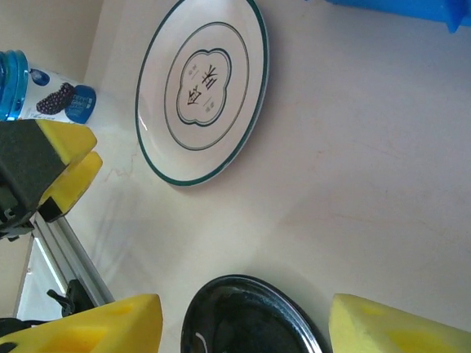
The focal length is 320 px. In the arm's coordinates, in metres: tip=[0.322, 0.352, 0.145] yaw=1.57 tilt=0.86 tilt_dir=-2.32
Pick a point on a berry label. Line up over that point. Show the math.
Berry label: at (31, 90)
Spot straight below the gripper: (384, 265)
Gap right in the picture ≈ -0.385 m
Gap up in the picture ≈ 0.184 m
Picture right, in the arm's axes = (cos(yaw), sin(yaw)) = (cos(1.57), sin(1.57)) = (0.001, 1.000)
Picture up, in the arm's axes = (-sin(yaw), cos(yaw)) = (-1.000, 0.001)
Move = gap right · picture right + gap up · picture up = -0.385 · (0.001, 1.000) + 0.184 · (-1.000, 0.001) = (-0.184, -0.385) m
Target = tip + move = (0.322, 0.352) + (-0.184, -0.385) = (0.138, -0.033) m
Distance to move = √((-0.184)² + (-0.385)²) = 0.427 m
Already lined up (within 0.02 m)? 0.427 ≥ 0.02, so no
